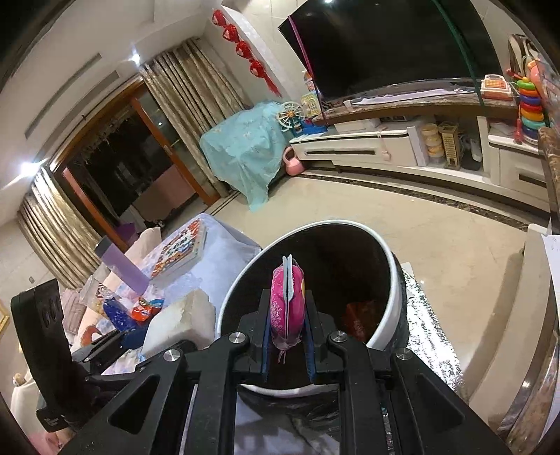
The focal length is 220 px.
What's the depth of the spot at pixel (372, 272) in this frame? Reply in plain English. In this image, the depth of the spot at pixel (372, 272) is roughly 23.0 cm.
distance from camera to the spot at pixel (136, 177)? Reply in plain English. The spot at pixel (136, 177) appears at a camera distance of 280.2 cm.
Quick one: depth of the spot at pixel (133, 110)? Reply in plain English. The spot at pixel (133, 110) has a depth from the camera of 215.0 cm.
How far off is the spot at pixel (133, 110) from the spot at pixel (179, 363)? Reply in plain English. The segment joining the spot at pixel (179, 363) and the spot at pixel (133, 110) has a length of 361.1 cm.
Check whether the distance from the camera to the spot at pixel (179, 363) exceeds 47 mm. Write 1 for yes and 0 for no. 1
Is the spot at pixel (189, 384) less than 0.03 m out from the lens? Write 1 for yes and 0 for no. 0
